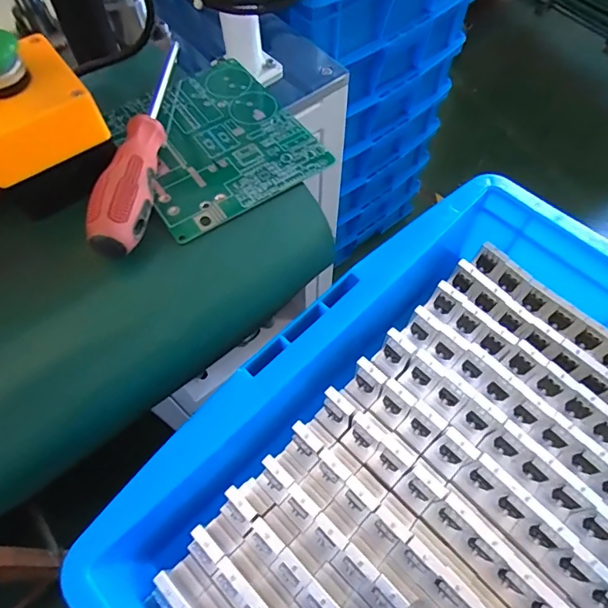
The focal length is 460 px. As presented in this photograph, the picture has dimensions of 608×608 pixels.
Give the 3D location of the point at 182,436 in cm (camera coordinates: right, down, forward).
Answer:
(-7.7, 8.4, 29.1)

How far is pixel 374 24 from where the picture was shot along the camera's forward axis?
29.54 inches

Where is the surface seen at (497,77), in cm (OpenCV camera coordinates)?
(79.1, -92.9, 188.3)

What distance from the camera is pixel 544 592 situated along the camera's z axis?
28.1 centimetres

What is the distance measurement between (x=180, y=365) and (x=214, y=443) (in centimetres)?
6.2

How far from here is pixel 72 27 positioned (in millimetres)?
424

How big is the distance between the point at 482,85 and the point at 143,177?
1.988 metres

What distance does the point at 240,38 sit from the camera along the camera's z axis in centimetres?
48.9

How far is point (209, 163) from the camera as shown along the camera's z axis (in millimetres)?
318

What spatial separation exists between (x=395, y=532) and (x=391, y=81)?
828 mm

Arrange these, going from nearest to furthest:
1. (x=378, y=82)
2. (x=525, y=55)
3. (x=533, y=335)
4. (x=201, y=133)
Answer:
1. (x=201, y=133)
2. (x=533, y=335)
3. (x=378, y=82)
4. (x=525, y=55)

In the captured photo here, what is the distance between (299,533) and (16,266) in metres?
0.262

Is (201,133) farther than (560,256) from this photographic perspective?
No

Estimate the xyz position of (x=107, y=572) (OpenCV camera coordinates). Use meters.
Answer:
(-0.117, 0.159, 0.273)

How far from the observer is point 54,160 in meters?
0.274

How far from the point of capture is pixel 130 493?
278mm

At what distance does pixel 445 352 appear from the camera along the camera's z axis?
14.78 inches

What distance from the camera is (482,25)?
193.8cm

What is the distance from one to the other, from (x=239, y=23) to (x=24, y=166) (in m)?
0.316

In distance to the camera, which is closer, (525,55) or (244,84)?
(244,84)

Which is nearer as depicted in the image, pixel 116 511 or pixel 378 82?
pixel 116 511

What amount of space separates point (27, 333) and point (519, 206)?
37.2 centimetres

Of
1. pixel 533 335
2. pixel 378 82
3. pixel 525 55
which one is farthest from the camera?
pixel 525 55
